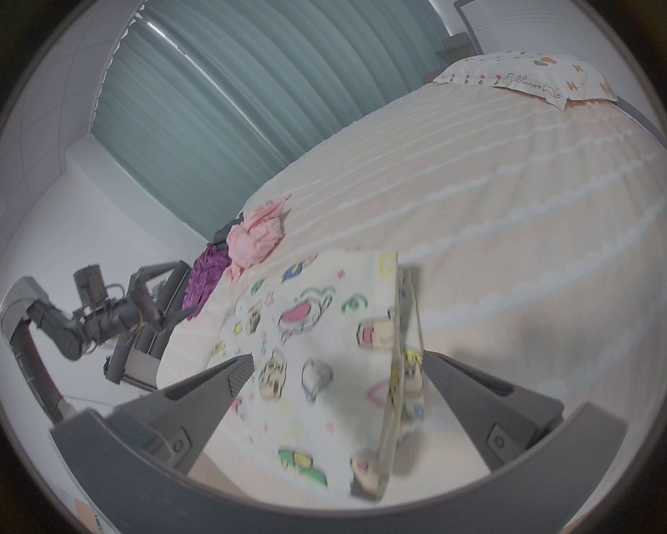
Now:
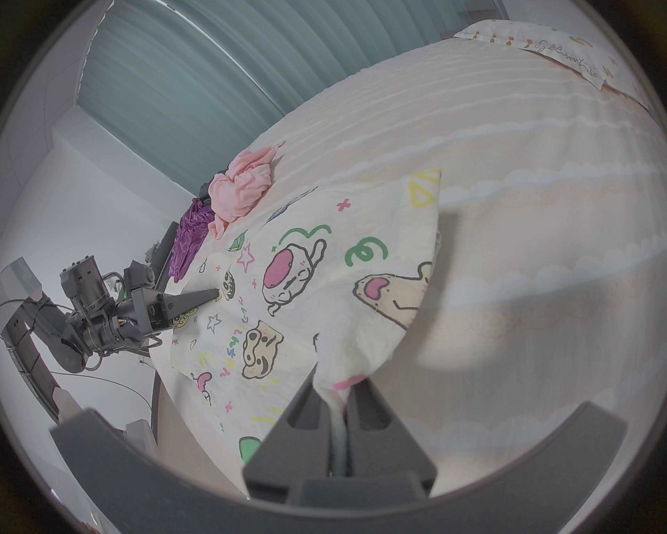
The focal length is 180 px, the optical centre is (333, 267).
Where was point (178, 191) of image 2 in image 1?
[187, 231]
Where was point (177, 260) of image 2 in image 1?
[192, 300]
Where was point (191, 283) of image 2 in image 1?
[219, 321]
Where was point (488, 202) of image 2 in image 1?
[444, 254]
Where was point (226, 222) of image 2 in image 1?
[242, 268]
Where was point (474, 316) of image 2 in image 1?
[432, 335]
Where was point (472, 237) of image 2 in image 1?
[431, 282]
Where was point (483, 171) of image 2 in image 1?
[443, 229]
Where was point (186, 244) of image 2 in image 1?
[201, 285]
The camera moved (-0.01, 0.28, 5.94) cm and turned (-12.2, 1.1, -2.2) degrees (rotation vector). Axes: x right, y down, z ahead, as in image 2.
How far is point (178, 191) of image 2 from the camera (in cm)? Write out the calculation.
Same point in image 1: (187, 231)
Lens distortion: too large to triangulate
Depth ≈ 171.2 cm
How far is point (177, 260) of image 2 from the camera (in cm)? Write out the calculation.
Same point in image 1: (192, 300)
Lens distortion: too large to triangulate
Depth ≈ 47.2 cm
